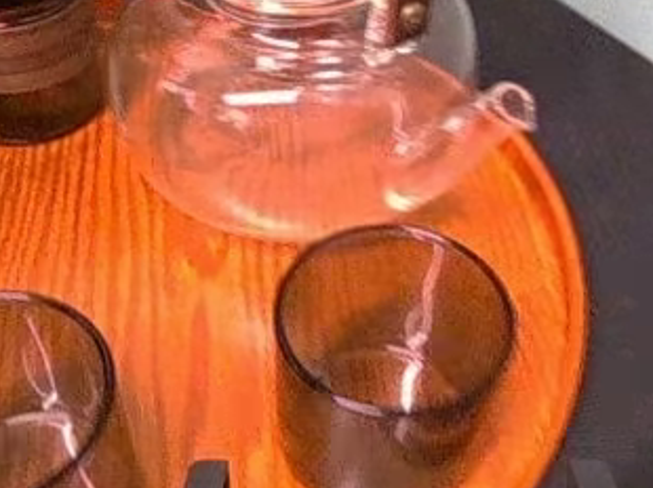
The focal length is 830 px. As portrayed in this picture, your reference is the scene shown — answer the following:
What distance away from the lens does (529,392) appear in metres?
0.274

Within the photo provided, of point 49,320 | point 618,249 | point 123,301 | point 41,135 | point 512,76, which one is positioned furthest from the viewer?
point 512,76

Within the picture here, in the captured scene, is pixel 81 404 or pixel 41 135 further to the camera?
pixel 41 135

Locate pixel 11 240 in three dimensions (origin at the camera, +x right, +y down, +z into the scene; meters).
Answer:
(-0.120, -0.001, 0.322)

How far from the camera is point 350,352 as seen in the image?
284 mm

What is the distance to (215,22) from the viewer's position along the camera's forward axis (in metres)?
0.285

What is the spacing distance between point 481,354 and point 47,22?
210 millimetres

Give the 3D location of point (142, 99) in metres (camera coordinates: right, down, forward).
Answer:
(-0.066, -0.052, 0.304)

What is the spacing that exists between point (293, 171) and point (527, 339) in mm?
101

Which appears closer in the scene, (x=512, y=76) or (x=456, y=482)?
(x=456, y=482)

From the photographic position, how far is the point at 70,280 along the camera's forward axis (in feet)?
1.013

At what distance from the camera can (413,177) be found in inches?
11.35

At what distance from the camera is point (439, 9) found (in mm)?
294

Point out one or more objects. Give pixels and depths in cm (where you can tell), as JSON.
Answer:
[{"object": "round wooden tray", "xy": [182, 274], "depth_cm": 31.2}, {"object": "smoky brown glass", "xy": [394, 358]}]

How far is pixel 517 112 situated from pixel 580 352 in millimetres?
82

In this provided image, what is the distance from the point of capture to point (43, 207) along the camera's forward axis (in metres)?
0.336

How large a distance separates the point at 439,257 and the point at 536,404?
62 millimetres

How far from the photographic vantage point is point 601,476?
6.63 inches
